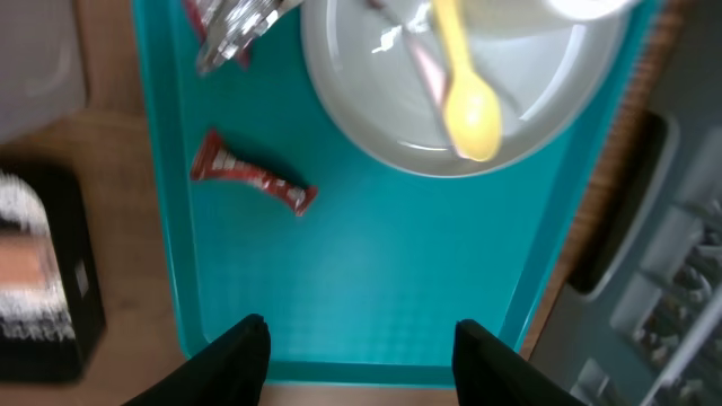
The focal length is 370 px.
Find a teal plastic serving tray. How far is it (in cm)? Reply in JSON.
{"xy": [414, 253], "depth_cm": 30.1}
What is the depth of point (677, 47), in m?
0.238
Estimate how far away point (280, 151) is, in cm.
25.7
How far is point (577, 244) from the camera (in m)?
0.308
